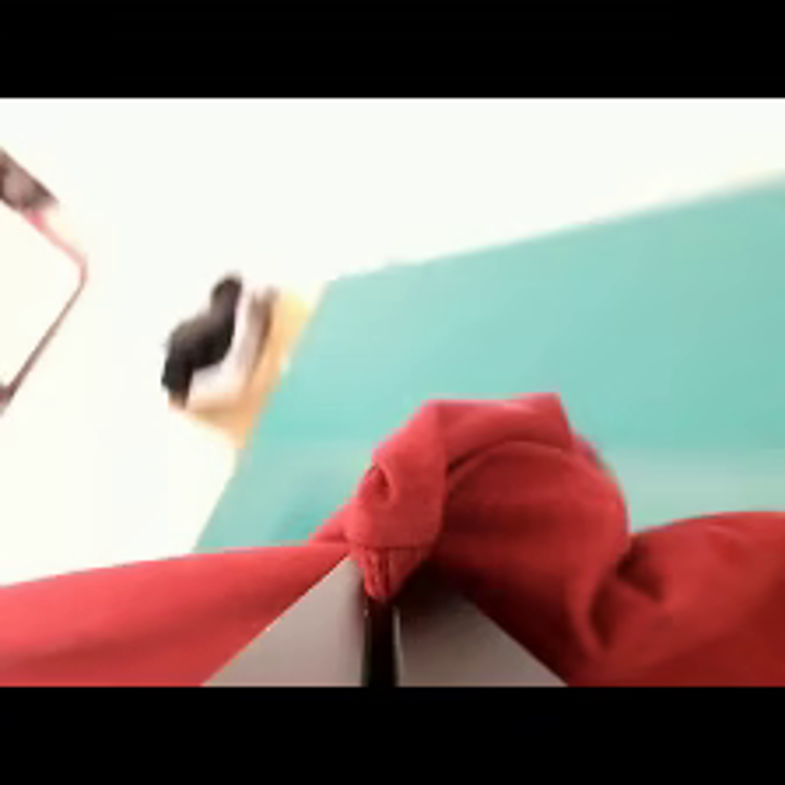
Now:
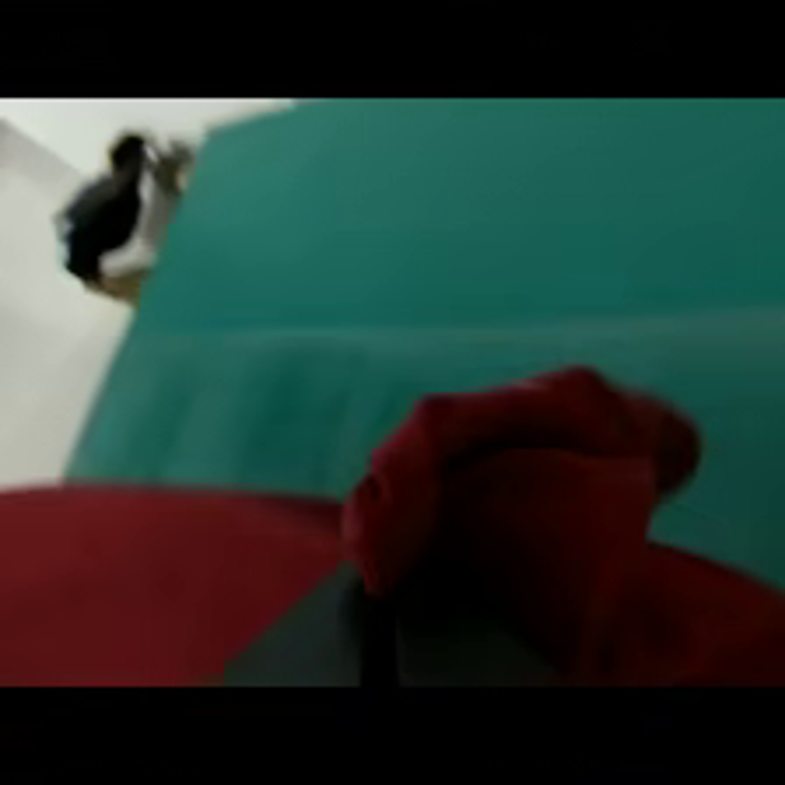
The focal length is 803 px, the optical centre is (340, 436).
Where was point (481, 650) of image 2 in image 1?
on the gripper
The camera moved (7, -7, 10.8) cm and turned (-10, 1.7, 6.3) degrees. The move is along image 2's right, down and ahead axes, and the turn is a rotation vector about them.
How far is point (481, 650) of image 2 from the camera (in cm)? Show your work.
In image 1: it moves with the camera, so can't triangulate
Depth ≈ 13.7 cm
